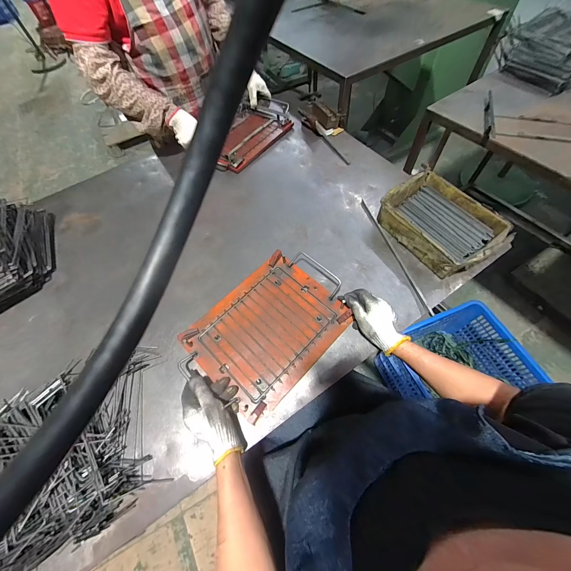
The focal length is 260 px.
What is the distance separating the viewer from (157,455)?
473 mm

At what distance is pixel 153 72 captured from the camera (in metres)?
0.785

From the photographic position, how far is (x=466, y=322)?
1.064 meters

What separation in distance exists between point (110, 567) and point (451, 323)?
160.3 cm

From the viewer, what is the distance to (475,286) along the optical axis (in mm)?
1343

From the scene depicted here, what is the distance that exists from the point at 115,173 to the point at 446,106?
3.555 ft

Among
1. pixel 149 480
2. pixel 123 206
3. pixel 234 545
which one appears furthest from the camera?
pixel 123 206

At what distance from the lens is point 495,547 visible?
0.162 m

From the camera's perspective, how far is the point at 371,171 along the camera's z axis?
2.634 ft

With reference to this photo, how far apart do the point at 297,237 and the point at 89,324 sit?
531 millimetres

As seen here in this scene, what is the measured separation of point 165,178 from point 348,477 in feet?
3.083

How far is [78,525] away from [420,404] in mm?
560

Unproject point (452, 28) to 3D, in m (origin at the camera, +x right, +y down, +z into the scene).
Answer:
(0.606, -0.935, 0.949)

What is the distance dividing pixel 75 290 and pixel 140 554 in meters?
1.000

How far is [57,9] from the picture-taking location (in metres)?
0.621

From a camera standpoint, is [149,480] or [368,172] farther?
[368,172]

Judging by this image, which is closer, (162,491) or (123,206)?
(162,491)

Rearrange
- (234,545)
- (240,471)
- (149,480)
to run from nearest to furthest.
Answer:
(234,545), (240,471), (149,480)

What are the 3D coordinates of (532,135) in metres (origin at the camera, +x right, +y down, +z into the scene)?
(0.640, -0.390, 0.678)

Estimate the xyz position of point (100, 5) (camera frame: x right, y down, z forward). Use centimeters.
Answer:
(-45.2, -68.4, 63.9)

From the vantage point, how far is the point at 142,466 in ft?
1.522

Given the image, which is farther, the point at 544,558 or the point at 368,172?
the point at 368,172

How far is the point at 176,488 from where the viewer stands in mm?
450
